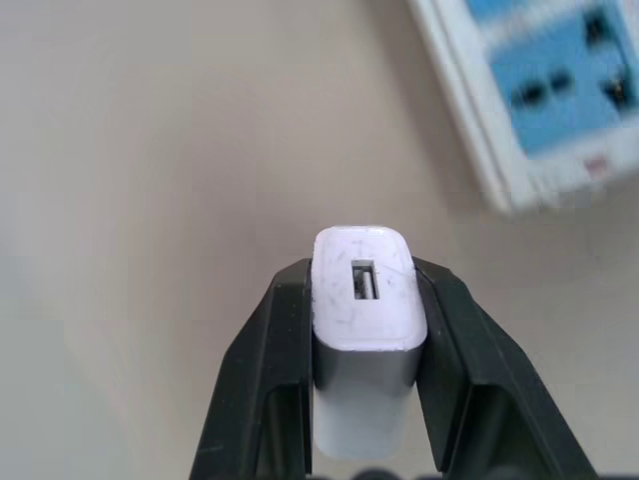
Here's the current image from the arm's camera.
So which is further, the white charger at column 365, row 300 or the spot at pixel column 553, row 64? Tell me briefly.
The spot at pixel column 553, row 64 is further away.

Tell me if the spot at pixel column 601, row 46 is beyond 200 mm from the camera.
no

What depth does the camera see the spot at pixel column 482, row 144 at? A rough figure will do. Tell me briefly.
118 mm or so.

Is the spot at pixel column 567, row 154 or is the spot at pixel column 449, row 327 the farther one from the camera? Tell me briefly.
The spot at pixel column 567, row 154 lies farther out.

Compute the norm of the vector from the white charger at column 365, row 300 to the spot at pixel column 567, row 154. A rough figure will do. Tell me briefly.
That's roughly 81 mm.

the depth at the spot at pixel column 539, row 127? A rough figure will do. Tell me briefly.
Roughly 112 mm.

